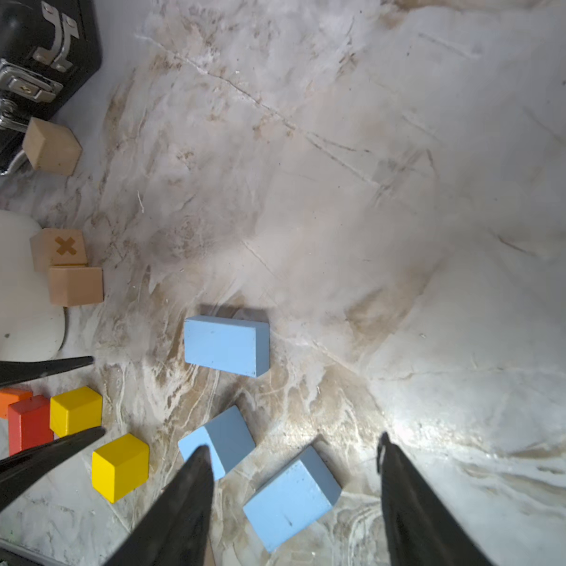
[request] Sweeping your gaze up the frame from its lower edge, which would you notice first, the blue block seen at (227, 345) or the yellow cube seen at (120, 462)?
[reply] the yellow cube
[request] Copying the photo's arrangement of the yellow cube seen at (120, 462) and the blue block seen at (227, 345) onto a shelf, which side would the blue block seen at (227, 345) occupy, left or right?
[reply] right
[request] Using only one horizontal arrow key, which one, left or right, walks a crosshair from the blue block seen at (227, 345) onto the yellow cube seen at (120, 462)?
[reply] left
